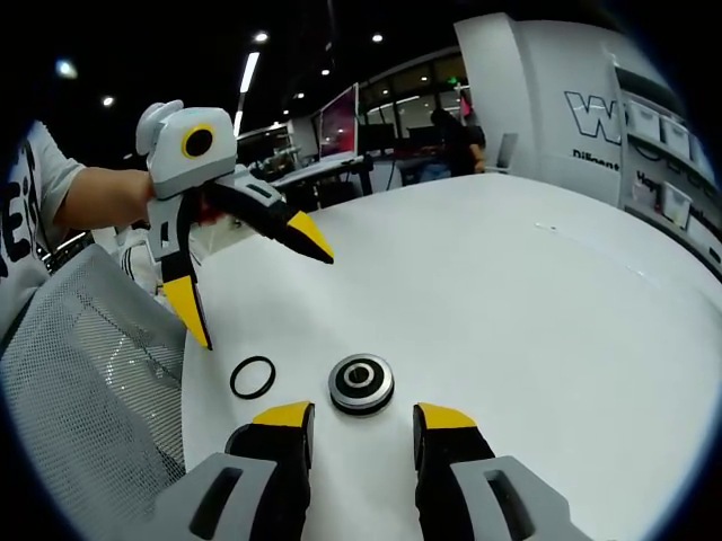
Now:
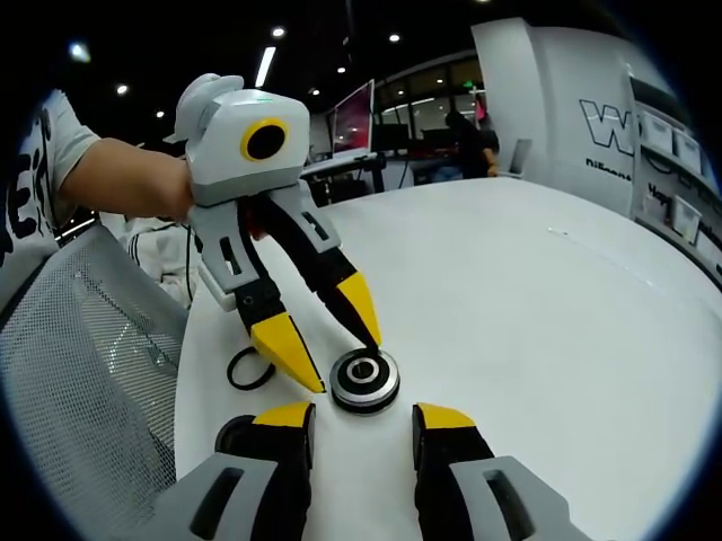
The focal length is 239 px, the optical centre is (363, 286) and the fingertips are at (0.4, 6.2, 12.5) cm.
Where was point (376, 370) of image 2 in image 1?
[371, 374]
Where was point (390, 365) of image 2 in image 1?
[385, 369]
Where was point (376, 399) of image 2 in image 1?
[372, 401]
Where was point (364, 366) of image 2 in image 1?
[360, 371]
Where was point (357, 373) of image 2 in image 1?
[353, 378]
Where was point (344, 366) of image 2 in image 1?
[341, 372]
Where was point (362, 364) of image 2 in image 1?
[358, 369]
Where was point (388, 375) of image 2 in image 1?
[383, 379]
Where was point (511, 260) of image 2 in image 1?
[500, 259]
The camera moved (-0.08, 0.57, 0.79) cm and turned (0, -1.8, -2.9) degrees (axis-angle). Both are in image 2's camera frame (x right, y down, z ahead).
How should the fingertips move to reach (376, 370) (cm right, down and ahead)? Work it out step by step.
In image 1: (371, 374)
Lens distortion: small
With the camera's turn undone = (371, 374) rotated by (0, 1.8, 2.9) degrees = (374, 375)
Shift in y = 375 - 370 = 5 px, too small to triangulate
Depth by eye ≈ 13.5 cm
Right of the camera ≈ 0.7 cm
Down from the camera ≈ 4.9 cm
From the fingertips = (right, down, depth) - fingertips = (0.7, 4.9, 13.5) - (0.4, 6.2, 12.5) = (0.3, -1.3, 1.0) cm
Between the fingers? maybe
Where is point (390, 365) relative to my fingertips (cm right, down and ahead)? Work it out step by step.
In image 1: (385, 369)
Lens distortion: small
With the camera's turn undone = (385, 369) rotated by (0, 1.8, 2.9) degrees = (388, 370)
Shift in y = 370 - 365 = 5 px, too small to triangulate
Depth by eye ≈ 13.9 cm
Right of the camera ≈ 1.6 cm
Down from the camera ≈ 4.8 cm
From the fingertips = (right, down, depth) - fingertips = (1.6, 4.8, 13.9) - (0.4, 6.2, 12.5) = (1.2, -1.4, 1.4) cm
Between the fingers? maybe
